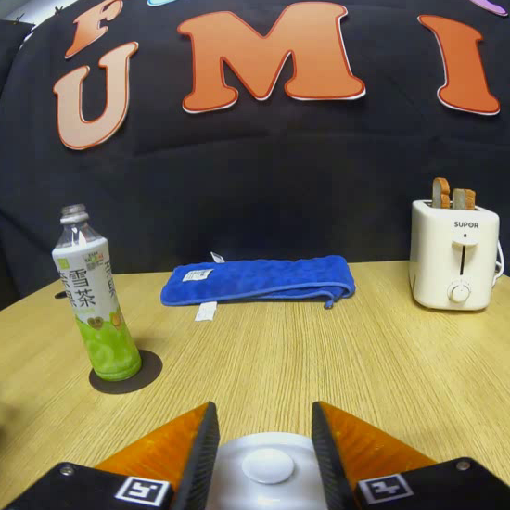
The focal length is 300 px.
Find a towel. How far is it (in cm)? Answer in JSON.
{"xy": [258, 279], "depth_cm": 60.3}
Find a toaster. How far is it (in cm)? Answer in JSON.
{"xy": [454, 254], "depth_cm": 40.8}
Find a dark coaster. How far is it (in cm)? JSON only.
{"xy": [148, 370], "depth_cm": 35.5}
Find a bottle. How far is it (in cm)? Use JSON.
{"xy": [93, 307], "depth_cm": 29.2}
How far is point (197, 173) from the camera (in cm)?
69.6
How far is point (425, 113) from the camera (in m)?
0.55
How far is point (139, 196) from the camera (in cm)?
72.8
